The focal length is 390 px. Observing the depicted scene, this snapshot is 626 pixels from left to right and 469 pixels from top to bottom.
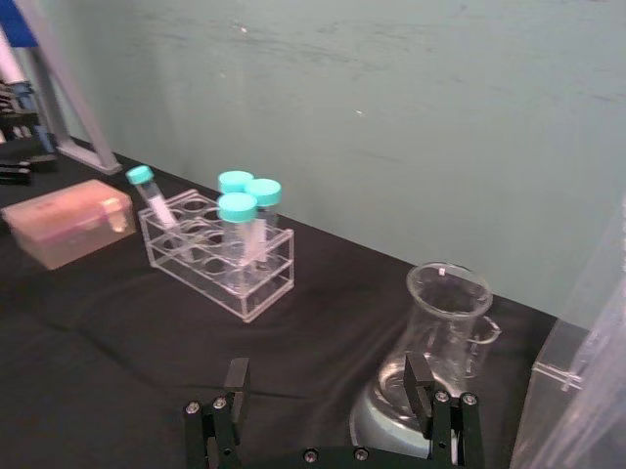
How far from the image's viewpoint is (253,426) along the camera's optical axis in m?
0.30

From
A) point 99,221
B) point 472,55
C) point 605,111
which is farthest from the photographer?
point 472,55

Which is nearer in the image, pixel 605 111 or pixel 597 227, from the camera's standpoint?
pixel 605 111

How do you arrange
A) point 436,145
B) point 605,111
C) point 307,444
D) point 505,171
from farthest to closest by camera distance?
point 436,145 → point 505,171 → point 605,111 → point 307,444

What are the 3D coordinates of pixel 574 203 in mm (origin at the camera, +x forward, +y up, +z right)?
(656, 55, 452)

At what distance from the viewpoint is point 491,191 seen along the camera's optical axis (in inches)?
28.91

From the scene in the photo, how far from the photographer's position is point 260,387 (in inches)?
12.82

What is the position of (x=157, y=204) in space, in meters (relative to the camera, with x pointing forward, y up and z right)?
(0.410, 0.033, -0.164)

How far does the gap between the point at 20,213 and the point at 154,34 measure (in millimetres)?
811

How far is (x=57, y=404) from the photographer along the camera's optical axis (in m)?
0.30

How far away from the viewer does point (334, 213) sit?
1.00m

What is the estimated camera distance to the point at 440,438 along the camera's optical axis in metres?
0.12

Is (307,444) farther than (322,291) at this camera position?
No

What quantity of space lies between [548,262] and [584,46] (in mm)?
377

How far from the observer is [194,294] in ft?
1.37

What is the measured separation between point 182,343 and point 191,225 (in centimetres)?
14.3

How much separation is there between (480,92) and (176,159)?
3.148 ft

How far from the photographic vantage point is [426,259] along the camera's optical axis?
2.950ft

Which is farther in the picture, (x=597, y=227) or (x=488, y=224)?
(x=488, y=224)

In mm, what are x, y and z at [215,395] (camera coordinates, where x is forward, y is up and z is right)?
(318, -132, -79)

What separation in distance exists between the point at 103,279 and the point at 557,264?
0.76m

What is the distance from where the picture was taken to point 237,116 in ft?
3.37

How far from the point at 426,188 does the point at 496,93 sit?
0.743 ft
